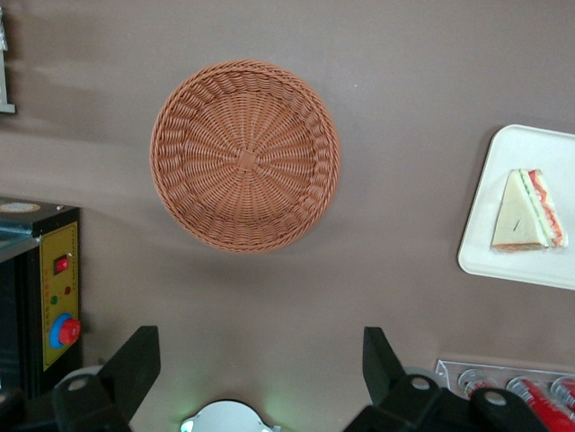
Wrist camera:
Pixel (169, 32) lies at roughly 0.540 meters from the camera.
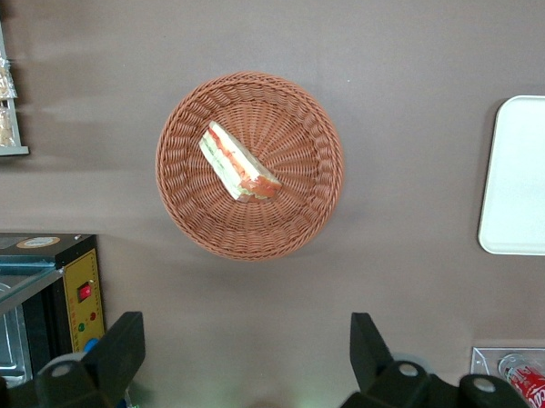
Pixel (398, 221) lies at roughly 0.609 meters from the camera.
